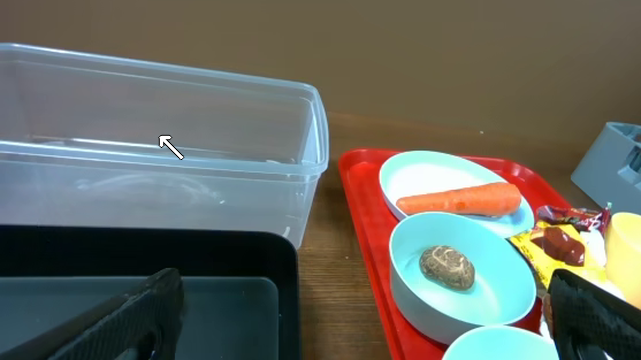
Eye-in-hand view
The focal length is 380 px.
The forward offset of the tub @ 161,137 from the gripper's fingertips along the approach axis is 31.7 cm.
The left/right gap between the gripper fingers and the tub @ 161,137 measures 23.5 cm left.
